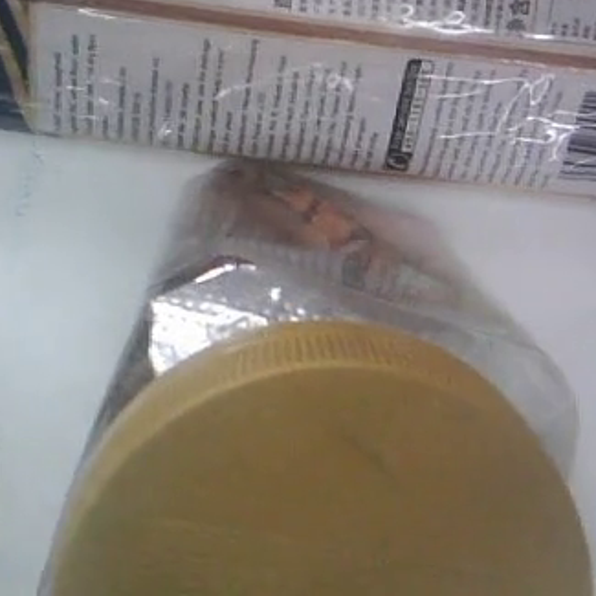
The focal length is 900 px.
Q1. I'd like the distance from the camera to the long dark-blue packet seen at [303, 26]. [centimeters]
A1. ~26.8 cm.

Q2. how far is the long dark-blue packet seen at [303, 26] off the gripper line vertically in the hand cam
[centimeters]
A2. 2.3 cm up.

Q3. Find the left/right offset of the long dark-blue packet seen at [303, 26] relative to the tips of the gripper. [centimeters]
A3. 1.0 cm to the left.

